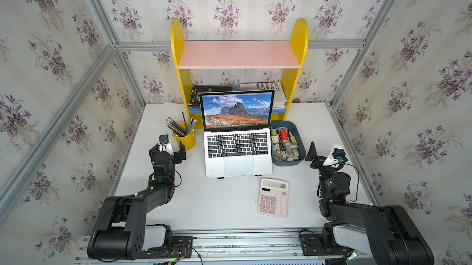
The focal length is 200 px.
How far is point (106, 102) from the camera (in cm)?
92.5
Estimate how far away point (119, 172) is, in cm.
99.2
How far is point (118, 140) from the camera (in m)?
1.01
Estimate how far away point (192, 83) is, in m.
1.17
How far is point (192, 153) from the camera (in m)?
1.02
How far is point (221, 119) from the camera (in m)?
0.87
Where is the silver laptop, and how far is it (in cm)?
(238, 125), 90.4 cm
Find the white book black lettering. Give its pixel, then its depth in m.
(279, 101), 0.995 m
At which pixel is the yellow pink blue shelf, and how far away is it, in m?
(190, 54), 0.856 m
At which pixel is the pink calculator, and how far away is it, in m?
(274, 190), 0.866 m
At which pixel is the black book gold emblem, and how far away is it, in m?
(196, 89), 1.068 m
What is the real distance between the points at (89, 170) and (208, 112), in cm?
52.9
